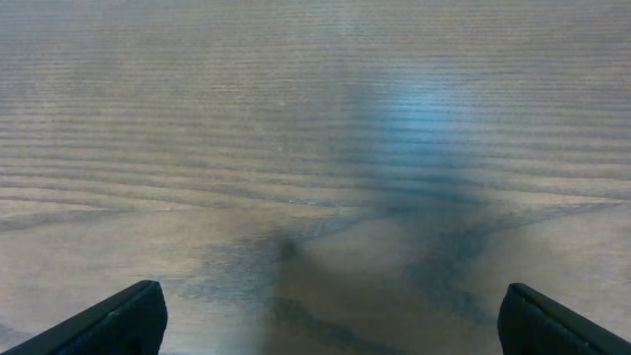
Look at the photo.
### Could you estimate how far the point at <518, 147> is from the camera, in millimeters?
I'd say 194 mm.

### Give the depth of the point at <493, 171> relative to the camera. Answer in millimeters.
Depth: 190 mm.

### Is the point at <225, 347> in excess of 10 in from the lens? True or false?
false

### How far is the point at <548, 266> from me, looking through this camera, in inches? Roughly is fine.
I'd estimate 7 in.

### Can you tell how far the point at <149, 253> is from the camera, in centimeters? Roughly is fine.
Approximately 19 cm.

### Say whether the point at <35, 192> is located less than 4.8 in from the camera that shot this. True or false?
false

